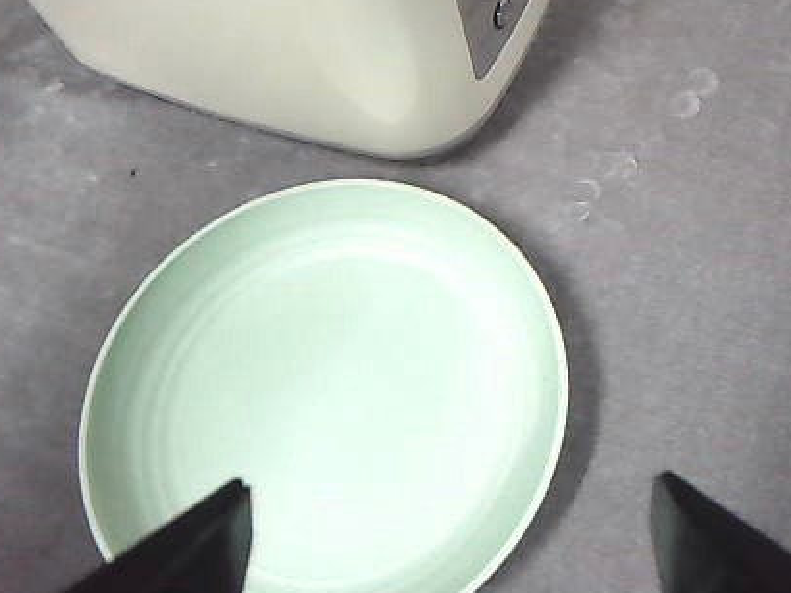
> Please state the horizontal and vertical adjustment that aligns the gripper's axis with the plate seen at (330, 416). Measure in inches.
Left by 2 in / down by 4 in
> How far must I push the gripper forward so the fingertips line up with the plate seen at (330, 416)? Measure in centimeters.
About 21 cm
